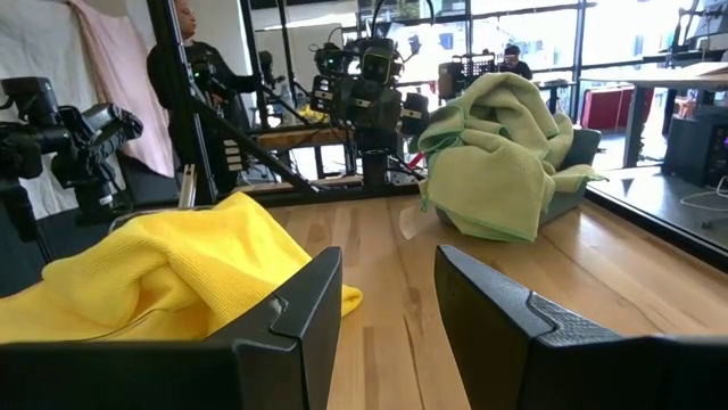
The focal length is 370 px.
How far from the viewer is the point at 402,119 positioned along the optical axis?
0.579 meters

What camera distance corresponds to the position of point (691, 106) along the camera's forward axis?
325.0 cm

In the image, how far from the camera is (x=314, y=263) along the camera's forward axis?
0.288 ft

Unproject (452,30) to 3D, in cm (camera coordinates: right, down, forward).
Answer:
(109.3, -212.9, 452.6)

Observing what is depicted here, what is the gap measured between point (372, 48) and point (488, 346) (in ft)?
1.873

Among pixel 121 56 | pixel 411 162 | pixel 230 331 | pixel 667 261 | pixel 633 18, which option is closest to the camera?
pixel 230 331

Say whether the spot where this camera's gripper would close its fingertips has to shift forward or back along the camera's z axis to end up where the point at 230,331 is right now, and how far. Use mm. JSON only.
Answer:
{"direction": "back", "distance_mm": 50}

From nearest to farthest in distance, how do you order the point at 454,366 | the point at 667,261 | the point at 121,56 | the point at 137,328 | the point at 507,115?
the point at 137,328
the point at 454,366
the point at 667,261
the point at 507,115
the point at 121,56

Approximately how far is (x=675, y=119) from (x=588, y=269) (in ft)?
12.916

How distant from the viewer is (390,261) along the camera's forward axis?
0.510m

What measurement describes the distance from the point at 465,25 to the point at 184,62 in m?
4.494

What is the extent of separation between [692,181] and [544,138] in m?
3.712

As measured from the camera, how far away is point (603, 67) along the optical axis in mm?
4255

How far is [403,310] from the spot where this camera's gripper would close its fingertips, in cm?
30.7

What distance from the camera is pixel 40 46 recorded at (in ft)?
8.918

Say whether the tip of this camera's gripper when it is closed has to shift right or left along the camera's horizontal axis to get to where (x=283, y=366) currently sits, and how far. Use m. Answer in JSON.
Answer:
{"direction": "left", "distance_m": 0.021}

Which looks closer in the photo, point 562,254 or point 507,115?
point 562,254

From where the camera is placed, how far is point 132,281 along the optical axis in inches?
10.80

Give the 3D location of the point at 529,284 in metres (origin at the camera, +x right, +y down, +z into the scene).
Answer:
(0.191, 0.093, 0.423)

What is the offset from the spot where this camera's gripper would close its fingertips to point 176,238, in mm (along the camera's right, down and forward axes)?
(-161, 10, 188)

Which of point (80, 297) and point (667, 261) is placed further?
point (667, 261)

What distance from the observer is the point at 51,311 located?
28.6cm

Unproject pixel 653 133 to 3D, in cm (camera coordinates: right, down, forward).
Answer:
(285.3, -68.3, 359.2)

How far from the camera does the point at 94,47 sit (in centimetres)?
303.2

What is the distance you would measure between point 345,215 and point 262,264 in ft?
1.040

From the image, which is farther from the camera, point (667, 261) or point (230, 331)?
point (667, 261)

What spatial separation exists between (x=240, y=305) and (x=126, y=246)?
9.4cm
